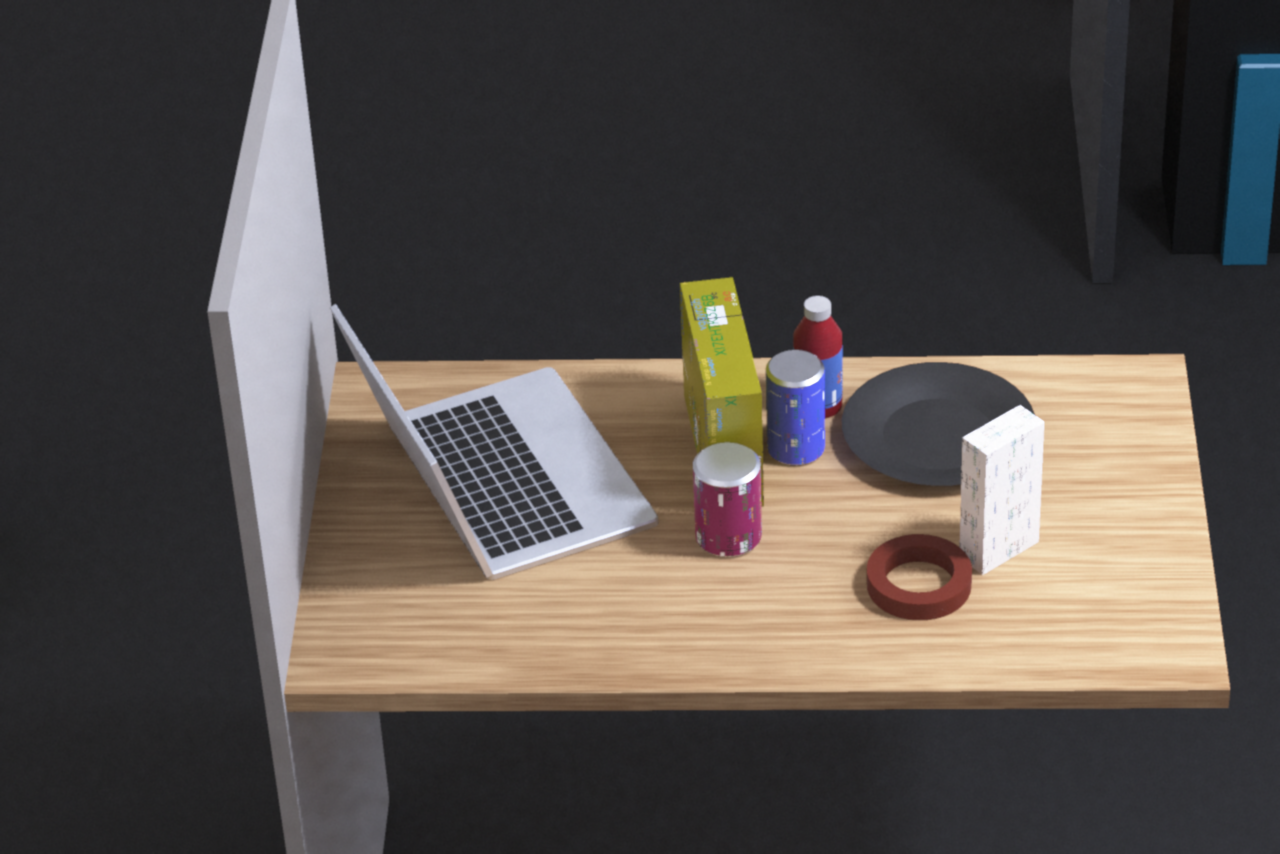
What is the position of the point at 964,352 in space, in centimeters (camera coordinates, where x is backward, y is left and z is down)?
(-537.8, -49.3, -11.3)

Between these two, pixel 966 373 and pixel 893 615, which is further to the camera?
pixel 966 373

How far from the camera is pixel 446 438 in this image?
13.346ft

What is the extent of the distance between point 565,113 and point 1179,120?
107.2cm

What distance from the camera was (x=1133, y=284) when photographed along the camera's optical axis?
5.492 metres

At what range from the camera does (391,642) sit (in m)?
3.826

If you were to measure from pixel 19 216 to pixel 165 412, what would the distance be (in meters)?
0.591

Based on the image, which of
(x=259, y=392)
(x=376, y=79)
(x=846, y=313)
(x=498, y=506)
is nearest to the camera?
(x=259, y=392)

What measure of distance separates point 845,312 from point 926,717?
2.942ft

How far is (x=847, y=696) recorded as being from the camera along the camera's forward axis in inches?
147.56

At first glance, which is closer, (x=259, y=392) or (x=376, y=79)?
(x=259, y=392)

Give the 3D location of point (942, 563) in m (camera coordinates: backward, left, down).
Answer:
(-3.880, -0.332, 0.150)

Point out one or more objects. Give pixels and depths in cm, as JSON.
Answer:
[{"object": "can", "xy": [795, 407], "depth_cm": 396.8}]

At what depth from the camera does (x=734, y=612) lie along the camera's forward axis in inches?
151.27

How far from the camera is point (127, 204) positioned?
5.755 meters

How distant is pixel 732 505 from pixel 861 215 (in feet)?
6.119

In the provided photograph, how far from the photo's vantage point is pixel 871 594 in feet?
12.616

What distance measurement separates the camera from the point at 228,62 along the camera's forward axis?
238.77 inches
